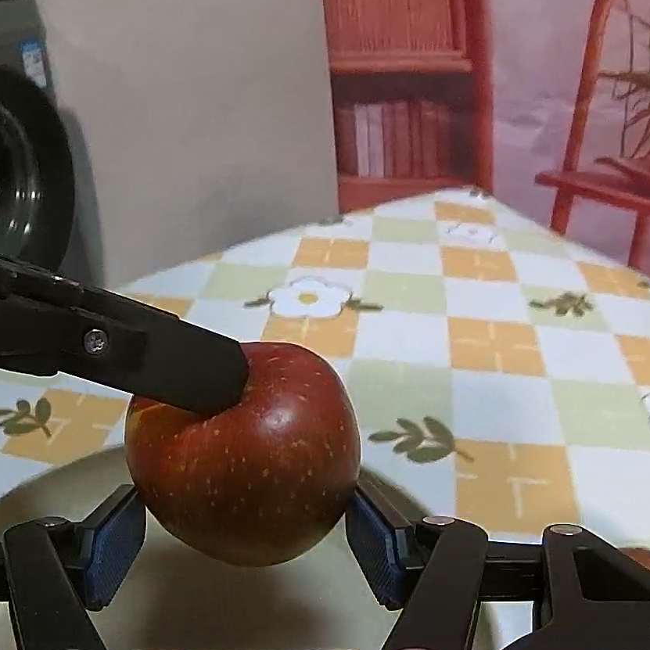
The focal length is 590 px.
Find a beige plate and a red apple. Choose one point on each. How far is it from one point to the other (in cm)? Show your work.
Beige plate: at (178, 601), depth ≈ 19.9 cm
Red apple: at (248, 485), depth ≈ 12.0 cm
Offset in the image plane ≈ 6.8 cm
Depth offset = 19.9 - 12.0 = 7.9 cm
Total distance = √(offset in the image plane² + depth offset²) = √(6.8² + 7.9²) = 10.4 cm
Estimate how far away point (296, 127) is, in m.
1.05
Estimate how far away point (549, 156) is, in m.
0.67
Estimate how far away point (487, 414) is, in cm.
27.2
